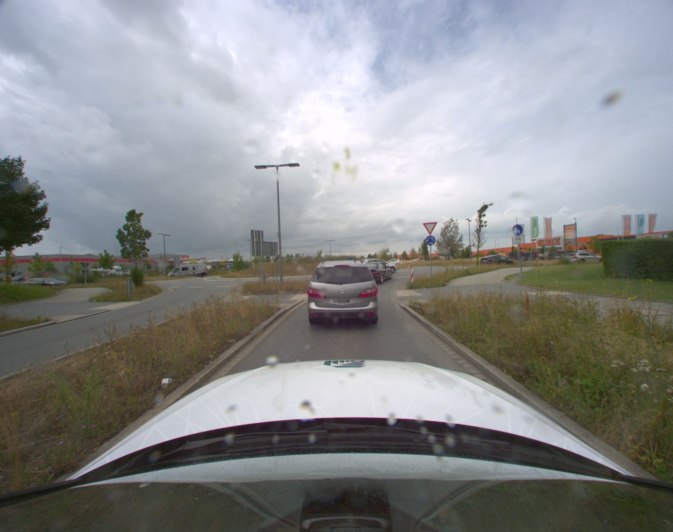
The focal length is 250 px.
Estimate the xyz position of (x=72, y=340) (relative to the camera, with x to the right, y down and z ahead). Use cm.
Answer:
(-620, 174, 581)

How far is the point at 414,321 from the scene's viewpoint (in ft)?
20.9

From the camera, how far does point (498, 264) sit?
26823 millimetres

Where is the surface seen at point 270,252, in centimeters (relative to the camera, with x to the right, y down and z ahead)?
(-442, -76, 1582)

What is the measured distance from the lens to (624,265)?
1085 centimetres

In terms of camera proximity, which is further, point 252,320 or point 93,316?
point 93,316

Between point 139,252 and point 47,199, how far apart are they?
5.89 metres

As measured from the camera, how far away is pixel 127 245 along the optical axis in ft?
63.7

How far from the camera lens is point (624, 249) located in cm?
1074

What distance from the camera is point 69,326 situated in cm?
766

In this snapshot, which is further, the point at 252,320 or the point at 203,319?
the point at 252,320

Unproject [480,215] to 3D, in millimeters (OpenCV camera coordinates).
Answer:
(12722, -4447, 23042)

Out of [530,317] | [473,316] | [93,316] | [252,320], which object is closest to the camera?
[530,317]

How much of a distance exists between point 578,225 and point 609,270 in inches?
1886

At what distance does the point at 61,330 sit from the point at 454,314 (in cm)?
1072

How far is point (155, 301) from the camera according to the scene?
492 inches

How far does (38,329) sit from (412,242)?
52.3 feet

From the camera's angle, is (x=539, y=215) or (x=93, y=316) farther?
(x=539, y=215)

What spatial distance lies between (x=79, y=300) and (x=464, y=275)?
76.2ft

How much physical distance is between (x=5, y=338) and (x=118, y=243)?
1490cm

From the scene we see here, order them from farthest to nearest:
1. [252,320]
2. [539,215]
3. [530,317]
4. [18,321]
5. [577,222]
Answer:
[539,215] → [577,222] → [18,321] → [252,320] → [530,317]

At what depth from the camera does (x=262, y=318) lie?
6512mm

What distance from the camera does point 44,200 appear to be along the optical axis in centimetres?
1430
